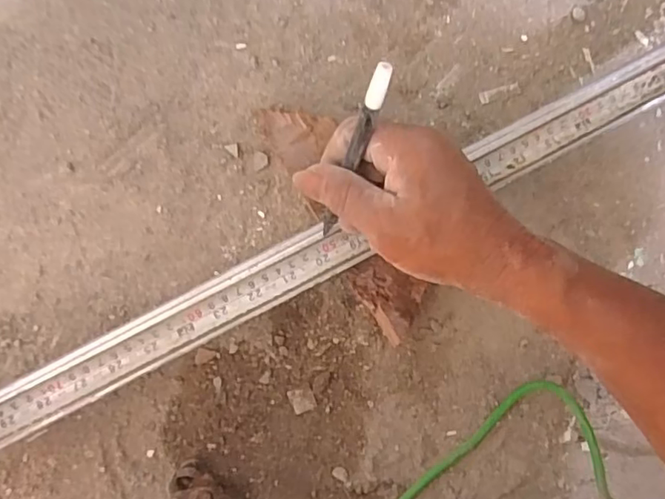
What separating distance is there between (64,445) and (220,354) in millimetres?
129

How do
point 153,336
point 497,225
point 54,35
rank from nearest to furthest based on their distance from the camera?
1. point 497,225
2. point 153,336
3. point 54,35

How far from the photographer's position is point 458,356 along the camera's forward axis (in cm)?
45.0

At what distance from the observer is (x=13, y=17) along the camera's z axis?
1.375 feet

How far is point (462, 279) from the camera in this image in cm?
30.1

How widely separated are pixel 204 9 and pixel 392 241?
0.25 meters

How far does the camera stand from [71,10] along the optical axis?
1.384ft

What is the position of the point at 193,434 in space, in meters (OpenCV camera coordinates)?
(-0.104, 0.142, 0.440)

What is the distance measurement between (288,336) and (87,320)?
145 mm

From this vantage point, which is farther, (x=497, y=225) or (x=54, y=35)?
(x=54, y=35)

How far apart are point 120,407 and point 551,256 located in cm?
32.8

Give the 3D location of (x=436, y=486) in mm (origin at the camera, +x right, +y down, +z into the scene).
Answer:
(86, 193, 451)

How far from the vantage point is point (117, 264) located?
1.417ft

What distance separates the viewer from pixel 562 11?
0.45 m

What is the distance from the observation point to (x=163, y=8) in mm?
430

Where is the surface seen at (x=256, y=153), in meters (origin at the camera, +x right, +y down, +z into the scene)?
(-0.055, -0.071, 0.433)

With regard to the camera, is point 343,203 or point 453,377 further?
point 453,377

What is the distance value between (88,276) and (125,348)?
0.08 metres

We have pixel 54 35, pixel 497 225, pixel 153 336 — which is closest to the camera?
pixel 497 225

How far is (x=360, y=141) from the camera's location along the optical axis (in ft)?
1.01

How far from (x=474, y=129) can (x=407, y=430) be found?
0.25m

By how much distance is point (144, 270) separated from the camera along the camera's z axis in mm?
434

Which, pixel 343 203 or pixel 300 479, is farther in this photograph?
pixel 300 479
